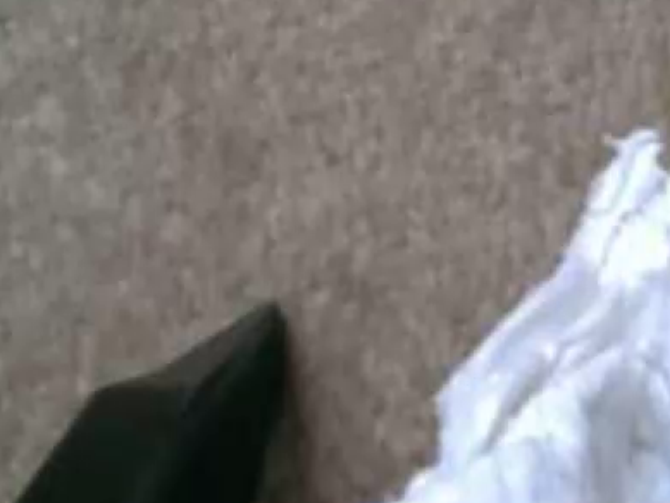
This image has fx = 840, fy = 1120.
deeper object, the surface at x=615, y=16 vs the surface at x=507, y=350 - The surface at x=615, y=16
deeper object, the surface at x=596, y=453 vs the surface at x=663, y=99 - The surface at x=663, y=99
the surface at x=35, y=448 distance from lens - 0.136 meters
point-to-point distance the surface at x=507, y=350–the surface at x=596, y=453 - 0.019 meters
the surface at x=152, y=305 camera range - 0.142 meters
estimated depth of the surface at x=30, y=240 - 0.151 meters
